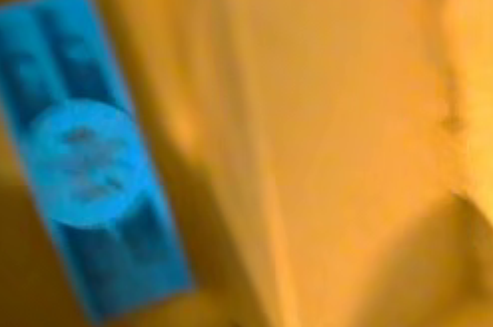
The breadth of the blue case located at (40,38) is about 5.1 cm.
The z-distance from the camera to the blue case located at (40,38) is 27.6 cm.
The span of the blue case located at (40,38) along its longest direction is 14.6 cm.
